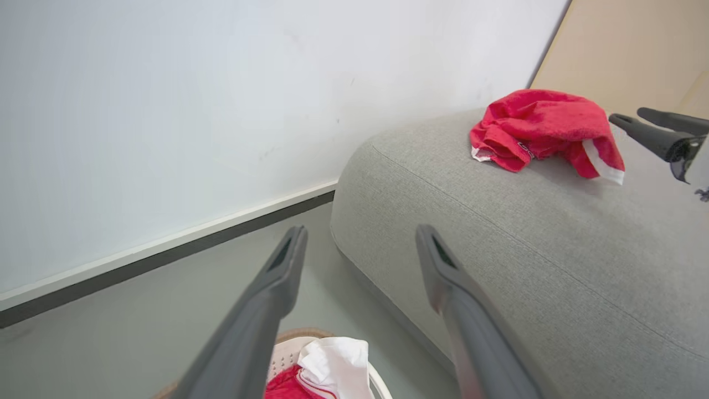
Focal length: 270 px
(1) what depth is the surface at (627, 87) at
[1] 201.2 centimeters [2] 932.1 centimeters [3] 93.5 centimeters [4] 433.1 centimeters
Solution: 3
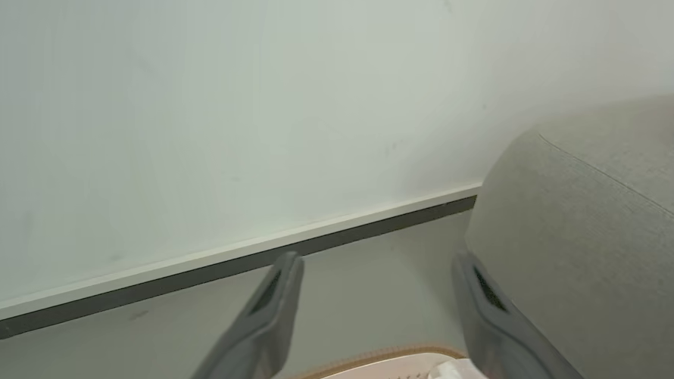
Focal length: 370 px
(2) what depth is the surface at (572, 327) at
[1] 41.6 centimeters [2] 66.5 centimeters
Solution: 1
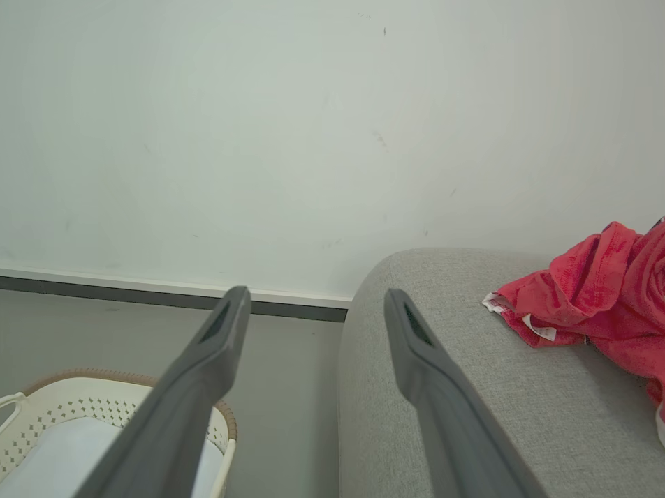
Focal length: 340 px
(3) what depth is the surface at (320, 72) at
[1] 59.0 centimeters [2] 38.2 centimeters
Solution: 1
